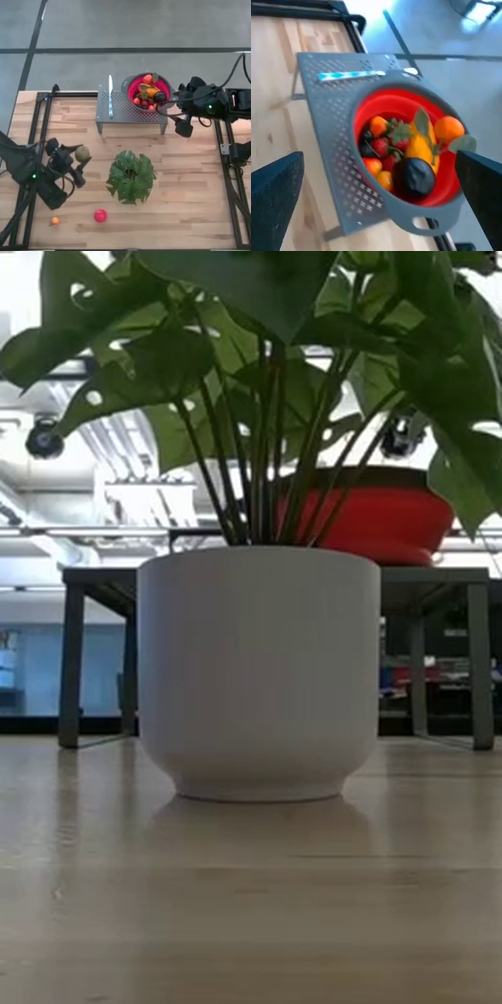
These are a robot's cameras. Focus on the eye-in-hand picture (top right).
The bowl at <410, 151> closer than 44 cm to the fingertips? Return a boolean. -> True
